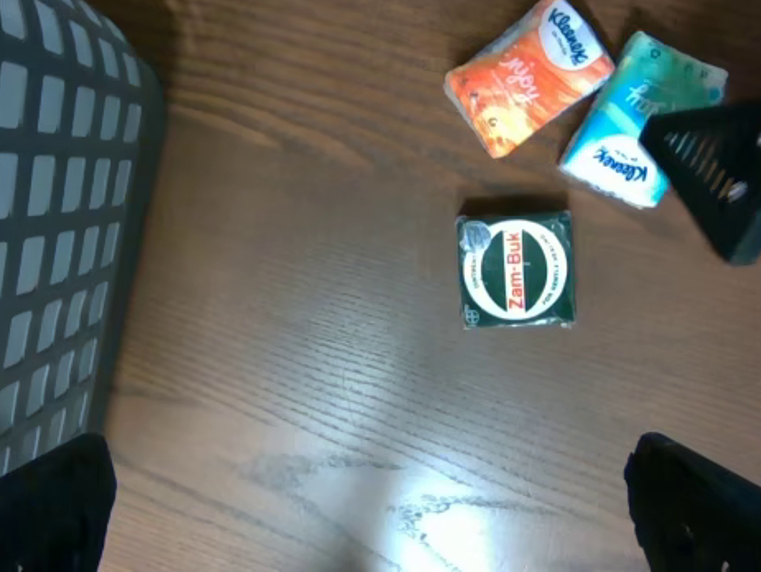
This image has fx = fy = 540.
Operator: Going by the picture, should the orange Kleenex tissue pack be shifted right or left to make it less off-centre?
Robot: left
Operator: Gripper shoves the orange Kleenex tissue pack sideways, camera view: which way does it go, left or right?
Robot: right
